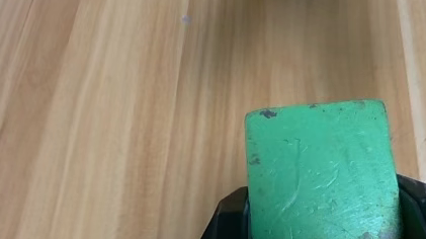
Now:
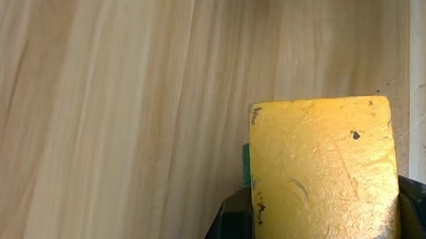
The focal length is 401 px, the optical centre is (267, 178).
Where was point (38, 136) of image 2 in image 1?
[11, 219]
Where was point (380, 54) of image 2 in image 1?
hidden
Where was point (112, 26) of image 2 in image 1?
[94, 99]
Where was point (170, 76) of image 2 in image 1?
[155, 146]
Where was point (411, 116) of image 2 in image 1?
[420, 171]
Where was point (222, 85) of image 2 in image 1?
[210, 152]
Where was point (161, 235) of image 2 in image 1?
out of view
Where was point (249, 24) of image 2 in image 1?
[237, 87]
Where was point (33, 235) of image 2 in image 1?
out of view
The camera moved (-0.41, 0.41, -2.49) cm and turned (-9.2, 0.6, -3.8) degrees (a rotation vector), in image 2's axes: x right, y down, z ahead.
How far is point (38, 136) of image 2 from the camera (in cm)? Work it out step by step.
Match in image 1: (11, 219)
Lens distortion: small
Without the rotation = (11, 219) rotated by (9.2, -0.6, 3.8) degrees = (5, 137)
Disparity in x = 5 - 38 = -33 px
Pixels from centre = 5 - 267 = -262 px
Depth = (focal length * move right - pixels from centre * move ahead) / disparity = (401 * (-0.41) - (-262) * (-2.49)) / (-33) = (-164.41 - 652.38) / (-33) = -816.79 / (-33) = 24.8 cm
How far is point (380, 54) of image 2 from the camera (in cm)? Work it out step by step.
Match in image 1: hidden, so can't triangulate
Depth by eye ≈ 24.5 cm
